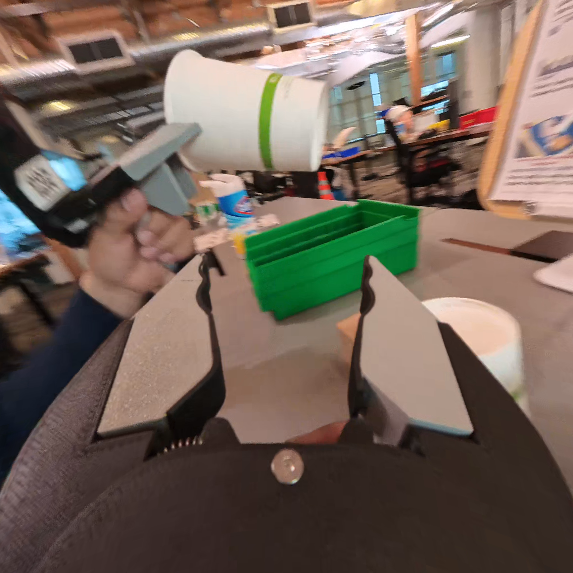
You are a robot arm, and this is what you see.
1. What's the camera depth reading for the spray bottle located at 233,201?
28.6 inches
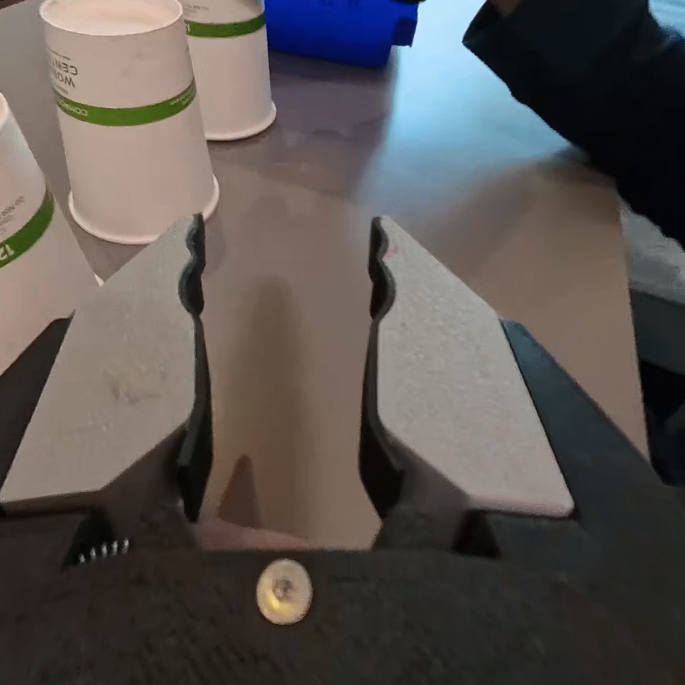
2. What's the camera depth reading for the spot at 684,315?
19.9 inches
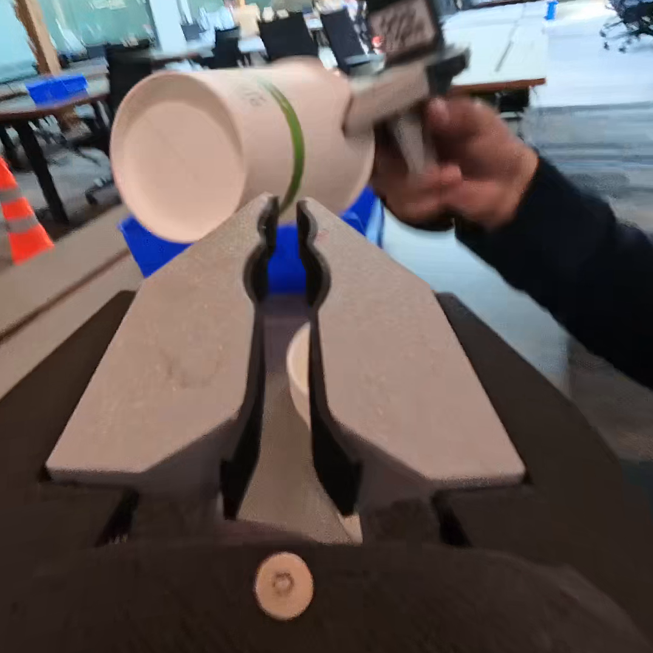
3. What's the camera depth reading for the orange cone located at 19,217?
70.7 inches
